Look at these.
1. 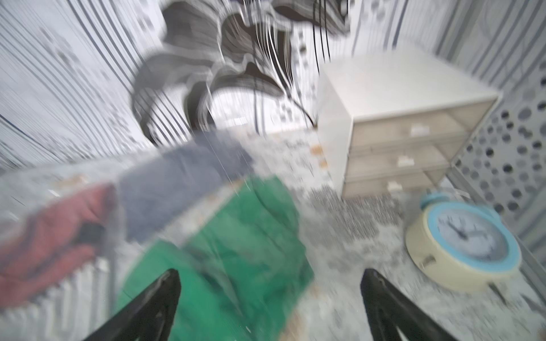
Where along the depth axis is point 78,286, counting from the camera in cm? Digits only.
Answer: 28.6
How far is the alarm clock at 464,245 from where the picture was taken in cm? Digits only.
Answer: 20.1
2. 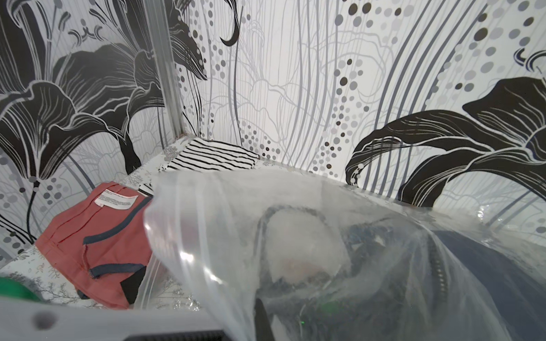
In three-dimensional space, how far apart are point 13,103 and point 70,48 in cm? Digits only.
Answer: 13.7
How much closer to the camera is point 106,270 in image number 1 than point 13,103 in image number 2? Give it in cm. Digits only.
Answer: 5.2
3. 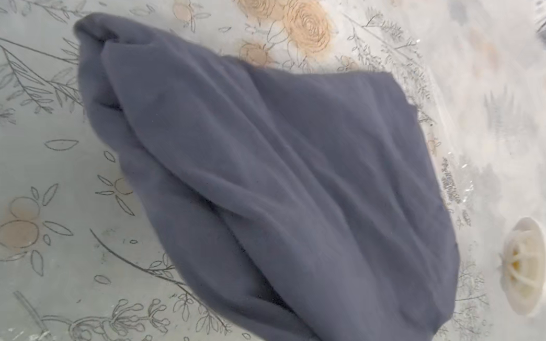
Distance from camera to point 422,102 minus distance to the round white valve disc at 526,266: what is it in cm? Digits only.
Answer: -5.2
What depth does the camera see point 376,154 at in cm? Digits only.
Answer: 23.6
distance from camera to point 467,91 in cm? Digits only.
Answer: 36.5
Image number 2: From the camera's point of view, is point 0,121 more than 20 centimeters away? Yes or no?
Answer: yes
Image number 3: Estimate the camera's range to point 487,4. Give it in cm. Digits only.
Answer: 42.0
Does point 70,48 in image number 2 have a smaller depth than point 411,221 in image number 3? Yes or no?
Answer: no
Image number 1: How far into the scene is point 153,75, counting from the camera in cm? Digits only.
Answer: 40.6
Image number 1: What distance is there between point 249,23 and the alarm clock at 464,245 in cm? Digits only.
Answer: 42.6
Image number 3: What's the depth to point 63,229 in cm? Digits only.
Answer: 17.5
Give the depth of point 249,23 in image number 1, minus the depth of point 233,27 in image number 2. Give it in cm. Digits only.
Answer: -18.1
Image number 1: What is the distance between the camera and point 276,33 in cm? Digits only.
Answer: 35.5
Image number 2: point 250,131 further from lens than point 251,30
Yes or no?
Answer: yes
